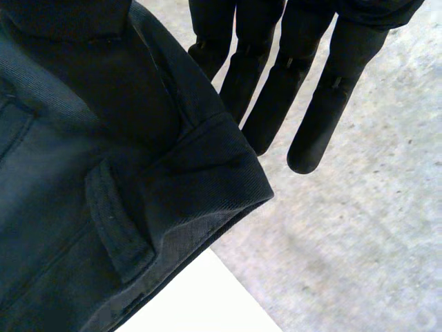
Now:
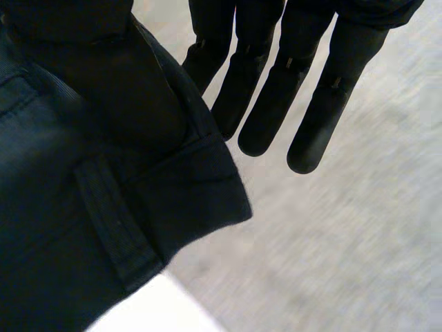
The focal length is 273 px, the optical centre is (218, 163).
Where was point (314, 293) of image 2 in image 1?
[332, 260]
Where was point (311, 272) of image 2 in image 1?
[330, 240]
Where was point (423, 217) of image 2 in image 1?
out of view
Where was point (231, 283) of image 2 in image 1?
[251, 246]
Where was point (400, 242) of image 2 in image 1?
[430, 214]
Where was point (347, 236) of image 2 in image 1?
[370, 206]
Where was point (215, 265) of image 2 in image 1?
[237, 229]
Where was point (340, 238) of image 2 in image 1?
[363, 207]
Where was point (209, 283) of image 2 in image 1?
[231, 244]
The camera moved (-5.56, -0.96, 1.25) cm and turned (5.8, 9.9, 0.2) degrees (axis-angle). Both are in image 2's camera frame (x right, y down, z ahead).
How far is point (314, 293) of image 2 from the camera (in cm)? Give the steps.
Match in image 1: (332, 260)
Lens distortion: small
Without the rotation = (332, 260) rotated by (-5.8, -9.9, -0.2) degrees = (284, 286)
Shift in x = 284 − 314 = -30 px
Pixels from centre = 284 − 218 = 66 px
Depth = (focal length × move right − pixels from centre × move ahead) / shift = (273 × (-5.56) − 66 × 1.25) / (-30) = (-1517.88 − 82.5) / (-30) = -1600.38 / (-30) = 53.3 cm
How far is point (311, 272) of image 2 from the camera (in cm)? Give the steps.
Match in image 1: (330, 240)
Lens distortion: small
Without the rotation = (330, 240) rotated by (-5.8, -9.9, -0.2) degrees = (281, 265)
Shift in x = 281 − 311 = -30 px
Pixels from centre = 281 − 218 = 63 px
Depth = (focal length × move right − pixels from centre × move ahead) / shift = (273 × (-5.56) − 63 × 1.25) / (-30) = (-1517.88 − 78.75) / (-30) = -1596.63 / (-30) = 53.2 cm
